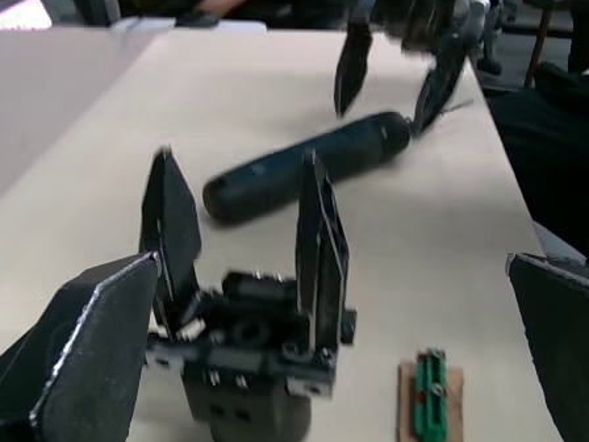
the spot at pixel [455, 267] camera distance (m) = 0.314
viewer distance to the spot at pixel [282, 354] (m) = 0.190
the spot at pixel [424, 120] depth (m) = 0.387
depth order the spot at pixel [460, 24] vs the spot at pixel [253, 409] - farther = spot at pixel [460, 24]
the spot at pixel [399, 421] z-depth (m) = 0.229
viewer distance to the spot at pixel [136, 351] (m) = 0.087
